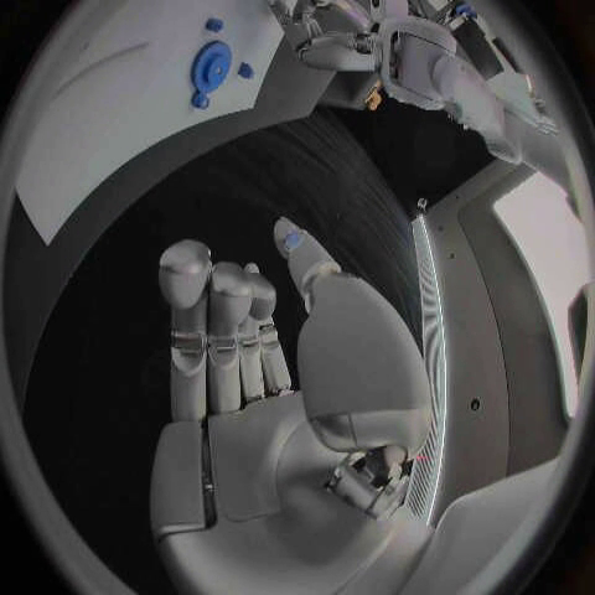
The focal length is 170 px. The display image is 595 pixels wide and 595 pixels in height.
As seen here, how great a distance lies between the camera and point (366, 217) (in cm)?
128.6

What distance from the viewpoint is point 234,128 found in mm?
271

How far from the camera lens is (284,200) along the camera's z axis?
33.70 inches

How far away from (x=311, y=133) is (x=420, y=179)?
1.860 m

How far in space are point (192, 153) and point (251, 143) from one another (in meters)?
0.865

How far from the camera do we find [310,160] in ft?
3.653

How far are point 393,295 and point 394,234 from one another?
2.338 feet

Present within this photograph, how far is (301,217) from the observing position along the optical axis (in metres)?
0.883

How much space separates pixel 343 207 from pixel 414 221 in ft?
6.410

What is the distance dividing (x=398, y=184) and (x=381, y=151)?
0.492m

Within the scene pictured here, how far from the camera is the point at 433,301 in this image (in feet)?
4.539

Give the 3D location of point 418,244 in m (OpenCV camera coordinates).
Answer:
(1.749, -0.586, 1.898)

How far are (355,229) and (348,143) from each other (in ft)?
4.497

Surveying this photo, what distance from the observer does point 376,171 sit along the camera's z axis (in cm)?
193.3

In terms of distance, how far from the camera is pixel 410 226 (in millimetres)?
2081

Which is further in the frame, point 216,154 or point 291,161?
point 291,161

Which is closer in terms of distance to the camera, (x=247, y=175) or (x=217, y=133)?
(x=217, y=133)

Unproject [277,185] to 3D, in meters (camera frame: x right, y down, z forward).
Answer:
(-0.088, -0.508, 0.864)

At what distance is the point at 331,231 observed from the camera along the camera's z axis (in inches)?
38.60

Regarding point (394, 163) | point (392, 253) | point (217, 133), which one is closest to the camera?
point (217, 133)

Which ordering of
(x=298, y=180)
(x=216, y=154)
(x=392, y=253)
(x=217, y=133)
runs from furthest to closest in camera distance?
(x=392, y=253) → (x=298, y=180) → (x=216, y=154) → (x=217, y=133)

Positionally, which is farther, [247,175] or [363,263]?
[363,263]

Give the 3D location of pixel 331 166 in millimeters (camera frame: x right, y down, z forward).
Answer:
(335, -901, 1252)
